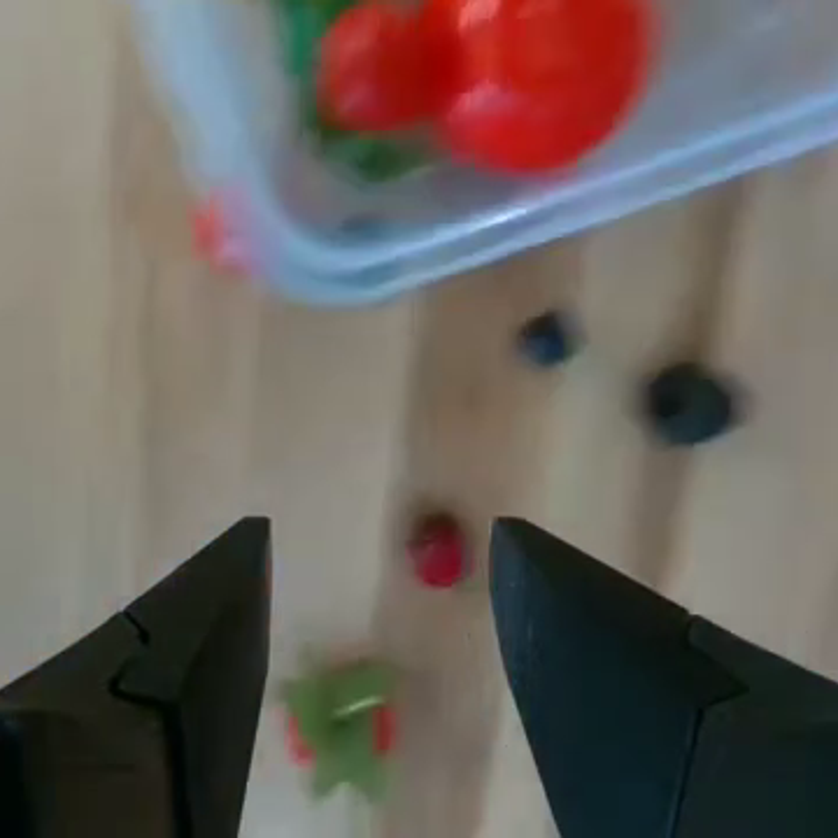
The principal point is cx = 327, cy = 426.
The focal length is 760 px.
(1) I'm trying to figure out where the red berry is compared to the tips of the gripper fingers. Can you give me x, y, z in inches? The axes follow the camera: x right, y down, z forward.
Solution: (0.8, 0.6, 4.0)
